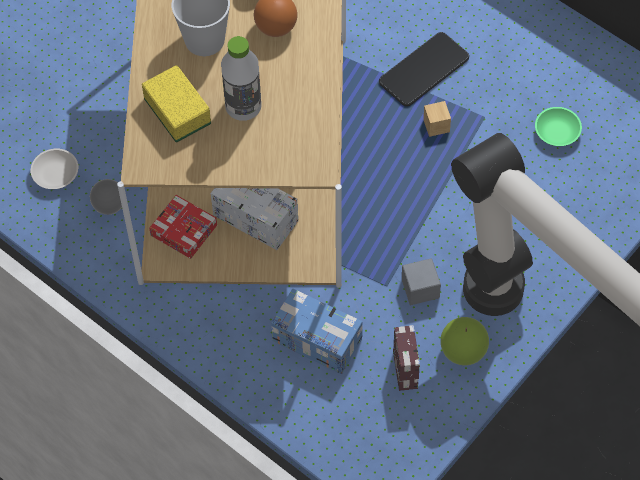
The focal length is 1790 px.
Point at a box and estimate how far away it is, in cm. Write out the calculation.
Position in the image: (183, 226)
Endpoints: (161, 213), (205, 239)
Apparent size = √((205 − 161)² + (239 − 213)²) = 51 px
True size ≈ 8.5 cm
Distance = focal length × true size / apparent size = 1790 × 8.5 / 51 = 298.3 cm
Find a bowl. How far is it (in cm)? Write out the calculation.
Position in the image: (558, 126)
Endpoints: (535, 126), (581, 126)
Apparent size = 581 − 535 = 46 px
True size ≈ 7.7 cm
Distance = focal length × true size / apparent size = 1790 × 7.7 / 46 = 299.6 cm
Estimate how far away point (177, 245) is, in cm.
288.3
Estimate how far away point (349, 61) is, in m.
3.09
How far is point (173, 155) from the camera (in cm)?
264.1
